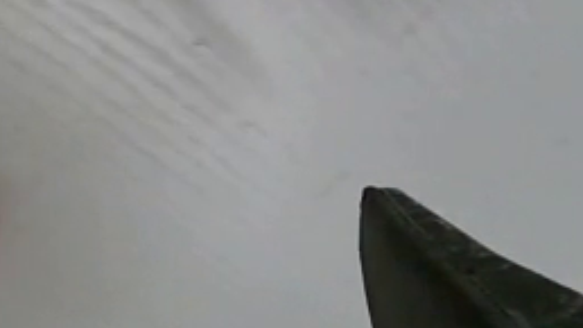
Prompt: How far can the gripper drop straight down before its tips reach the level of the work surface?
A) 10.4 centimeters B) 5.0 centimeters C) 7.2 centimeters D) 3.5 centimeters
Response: D)

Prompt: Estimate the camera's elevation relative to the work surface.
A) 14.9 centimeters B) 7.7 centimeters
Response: A)

